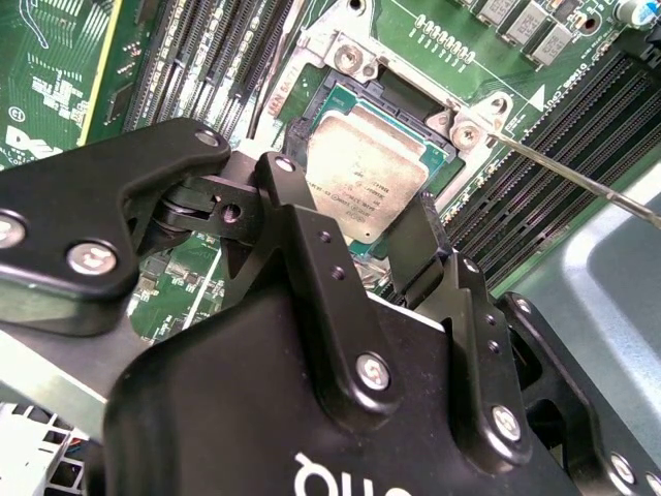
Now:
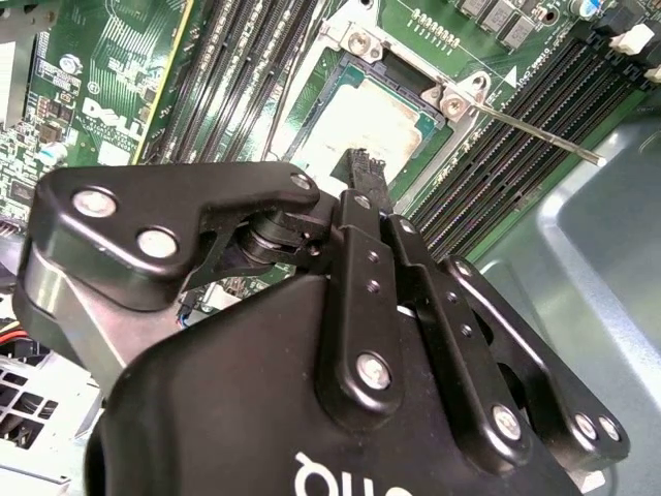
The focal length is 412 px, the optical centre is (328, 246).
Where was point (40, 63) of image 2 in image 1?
out of view
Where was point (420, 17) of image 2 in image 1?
[426, 24]
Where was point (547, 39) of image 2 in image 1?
[585, 53]
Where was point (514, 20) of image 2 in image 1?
[546, 29]
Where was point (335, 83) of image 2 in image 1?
[319, 108]
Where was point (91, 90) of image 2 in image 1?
[14, 117]
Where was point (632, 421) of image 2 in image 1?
out of view
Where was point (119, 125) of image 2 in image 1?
hidden
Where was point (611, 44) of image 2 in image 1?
out of view
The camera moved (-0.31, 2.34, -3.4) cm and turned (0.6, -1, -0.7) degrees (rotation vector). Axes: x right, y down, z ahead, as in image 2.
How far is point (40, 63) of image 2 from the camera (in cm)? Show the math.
Same point in image 1: out of view, so can't triangulate
Depth by eye ≈ 17.3 cm
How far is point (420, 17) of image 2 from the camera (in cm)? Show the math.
Same point in image 1: (426, 24)
Lens distortion: small
With the camera's turn undone = (426, 24) rotated by (-0.6, 1, 0.7) degrees = (436, 30)
Shift in x = 436 - 420 = 16 px
Pixels from centre = 436 - 328 = 108 px
Depth = (focal length × move right - pixels from centre × move ahead) / shift = (412 × (-0.31) - 108 × (-3.4)) / 16 = (-127.72 - (-367.2)) / 16 = 239.48 / 16 = 15.0 cm
